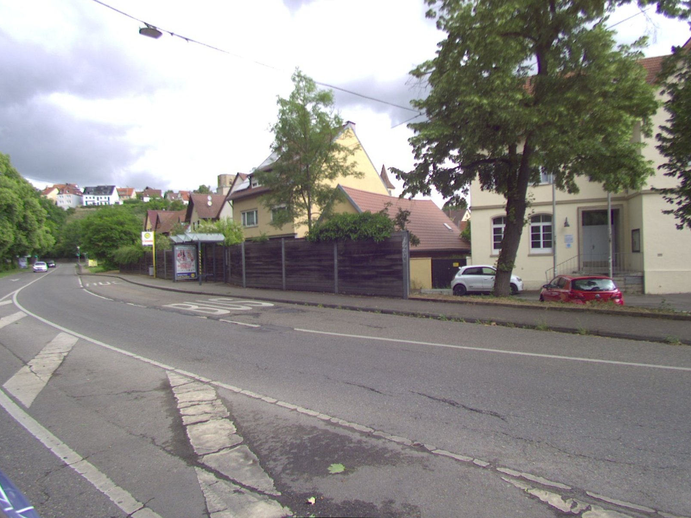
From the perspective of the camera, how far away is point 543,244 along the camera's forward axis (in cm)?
2902

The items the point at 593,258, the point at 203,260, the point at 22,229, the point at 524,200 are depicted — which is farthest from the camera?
the point at 22,229

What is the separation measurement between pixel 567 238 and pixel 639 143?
11.6 m

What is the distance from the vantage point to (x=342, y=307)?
12.4 metres

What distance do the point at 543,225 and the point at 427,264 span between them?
6632 mm

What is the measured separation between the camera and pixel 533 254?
948 inches

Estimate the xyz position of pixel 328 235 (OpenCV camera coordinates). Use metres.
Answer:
(-0.62, -0.80, 15.30)

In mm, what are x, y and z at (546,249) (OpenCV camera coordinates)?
(11021, -510, 24005)

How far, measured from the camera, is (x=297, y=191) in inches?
698

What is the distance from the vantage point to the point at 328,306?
506 inches

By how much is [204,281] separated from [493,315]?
2063 cm

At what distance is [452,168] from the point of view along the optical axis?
1604 centimetres

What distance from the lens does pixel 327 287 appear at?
15754 millimetres

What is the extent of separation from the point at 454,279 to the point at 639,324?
15065mm

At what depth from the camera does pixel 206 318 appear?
11.9 metres

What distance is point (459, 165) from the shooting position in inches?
654

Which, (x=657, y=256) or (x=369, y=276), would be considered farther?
(x=657, y=256)

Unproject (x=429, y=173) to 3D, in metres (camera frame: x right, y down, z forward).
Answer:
(3.01, -2.98, 15.54)

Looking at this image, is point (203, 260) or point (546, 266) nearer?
point (546, 266)

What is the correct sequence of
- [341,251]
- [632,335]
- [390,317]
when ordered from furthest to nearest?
[341,251]
[390,317]
[632,335]

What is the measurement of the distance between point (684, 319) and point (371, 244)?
816 centimetres

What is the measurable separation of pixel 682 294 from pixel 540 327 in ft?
50.2

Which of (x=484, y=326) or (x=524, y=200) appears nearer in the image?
(x=484, y=326)
